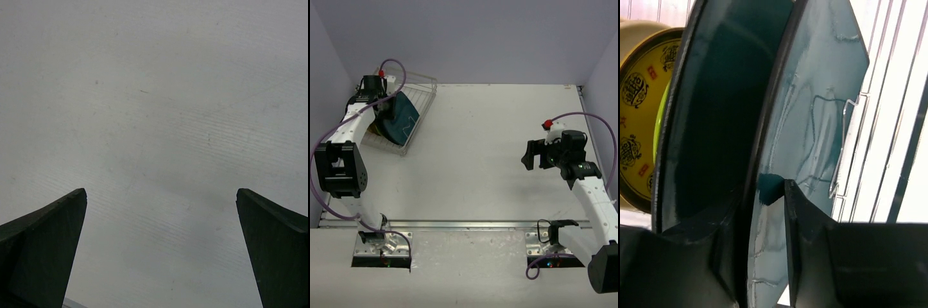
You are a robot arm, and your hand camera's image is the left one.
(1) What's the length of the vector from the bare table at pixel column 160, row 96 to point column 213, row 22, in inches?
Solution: around 4.1in
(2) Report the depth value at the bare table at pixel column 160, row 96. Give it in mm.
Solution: around 297mm
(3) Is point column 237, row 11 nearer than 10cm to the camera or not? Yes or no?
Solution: no
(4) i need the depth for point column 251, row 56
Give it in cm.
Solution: around 27.7cm
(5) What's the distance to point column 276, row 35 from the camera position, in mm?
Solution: around 272mm
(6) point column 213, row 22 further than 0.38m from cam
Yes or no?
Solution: no
